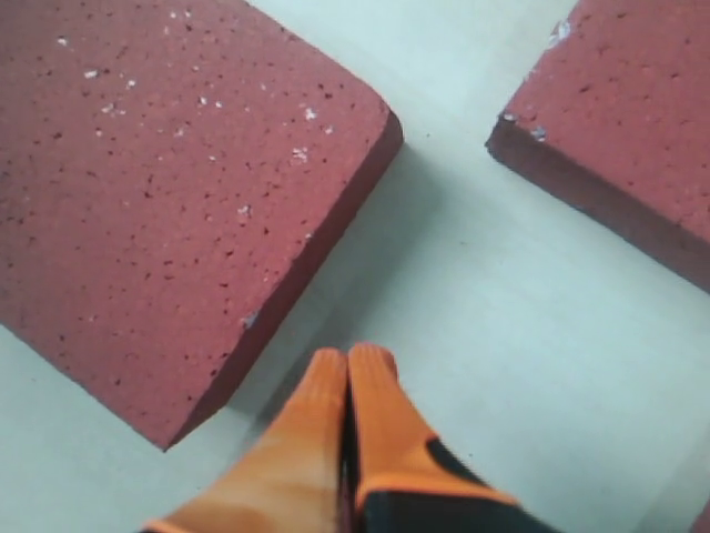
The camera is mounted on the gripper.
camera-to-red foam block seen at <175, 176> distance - 16.3 centimeters
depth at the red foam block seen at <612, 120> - 14.6 centimeters
